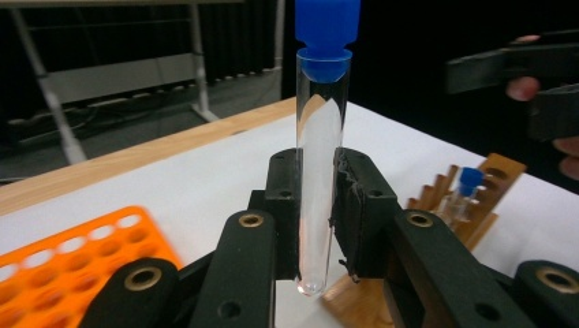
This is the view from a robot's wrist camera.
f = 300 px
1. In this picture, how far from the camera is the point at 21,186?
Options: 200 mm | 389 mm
389 mm
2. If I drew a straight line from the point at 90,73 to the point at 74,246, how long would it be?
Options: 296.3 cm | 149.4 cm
149.4 cm
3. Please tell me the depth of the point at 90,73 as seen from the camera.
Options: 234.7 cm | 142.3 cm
142.3 cm
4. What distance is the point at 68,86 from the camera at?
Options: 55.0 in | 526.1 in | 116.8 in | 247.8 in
55.0 in
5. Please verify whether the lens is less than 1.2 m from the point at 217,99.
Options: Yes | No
No
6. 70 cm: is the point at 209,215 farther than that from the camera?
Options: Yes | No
No
